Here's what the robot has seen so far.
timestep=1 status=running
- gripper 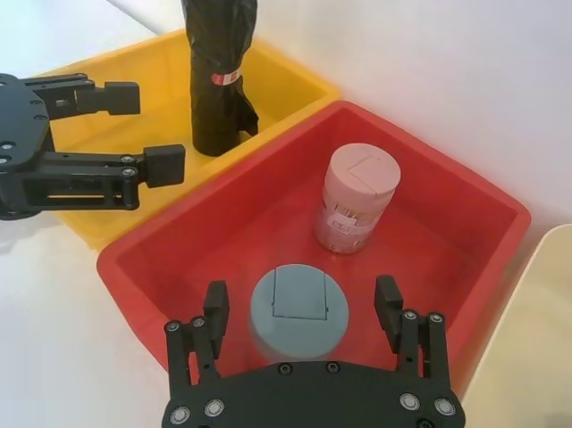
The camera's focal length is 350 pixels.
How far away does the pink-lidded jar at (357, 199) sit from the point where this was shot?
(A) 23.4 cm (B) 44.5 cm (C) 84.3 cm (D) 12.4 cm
A
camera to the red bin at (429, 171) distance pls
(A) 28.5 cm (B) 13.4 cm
A
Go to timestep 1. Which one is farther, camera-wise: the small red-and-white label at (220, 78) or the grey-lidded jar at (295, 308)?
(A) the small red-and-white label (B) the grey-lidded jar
A
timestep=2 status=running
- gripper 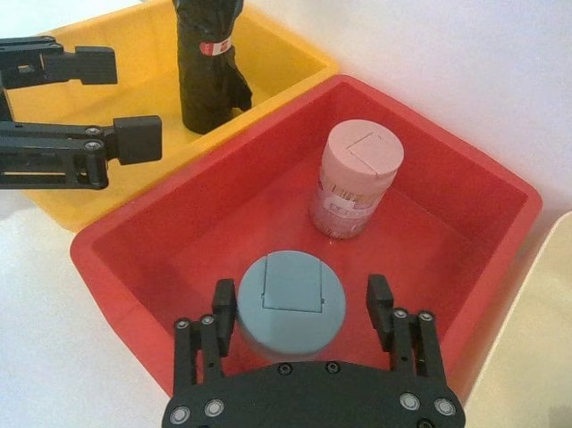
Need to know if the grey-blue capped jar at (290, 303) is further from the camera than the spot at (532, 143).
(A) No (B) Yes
A
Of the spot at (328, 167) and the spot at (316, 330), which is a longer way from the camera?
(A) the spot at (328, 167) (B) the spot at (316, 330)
A
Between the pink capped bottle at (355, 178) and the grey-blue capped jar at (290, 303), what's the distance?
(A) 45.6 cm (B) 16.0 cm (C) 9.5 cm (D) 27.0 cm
C
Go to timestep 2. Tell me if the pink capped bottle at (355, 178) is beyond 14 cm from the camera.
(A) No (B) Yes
B
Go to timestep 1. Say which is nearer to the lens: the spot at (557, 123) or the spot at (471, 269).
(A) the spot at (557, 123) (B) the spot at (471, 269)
A
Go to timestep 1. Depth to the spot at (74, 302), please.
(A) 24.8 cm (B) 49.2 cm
A
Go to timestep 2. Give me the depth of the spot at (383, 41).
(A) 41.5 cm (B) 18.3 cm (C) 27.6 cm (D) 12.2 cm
C
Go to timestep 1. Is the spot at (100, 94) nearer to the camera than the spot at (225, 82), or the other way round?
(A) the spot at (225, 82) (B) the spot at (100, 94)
B
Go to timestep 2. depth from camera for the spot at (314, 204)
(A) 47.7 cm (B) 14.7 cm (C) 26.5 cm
C
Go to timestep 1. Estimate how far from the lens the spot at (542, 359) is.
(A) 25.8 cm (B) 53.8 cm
A
